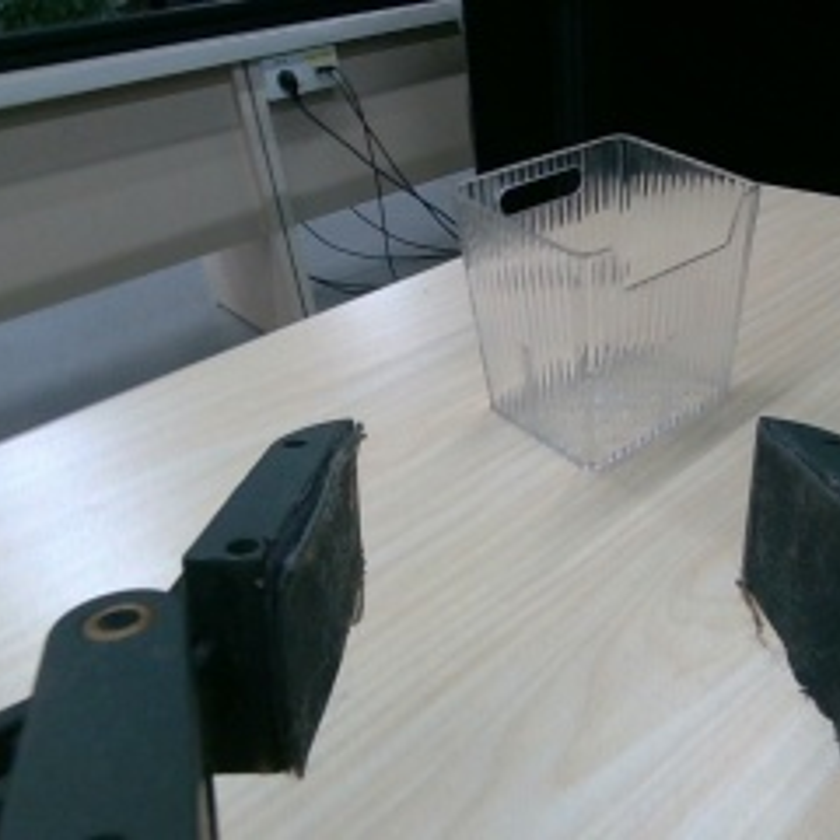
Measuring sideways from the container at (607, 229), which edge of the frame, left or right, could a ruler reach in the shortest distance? right
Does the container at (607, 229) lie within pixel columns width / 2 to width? yes
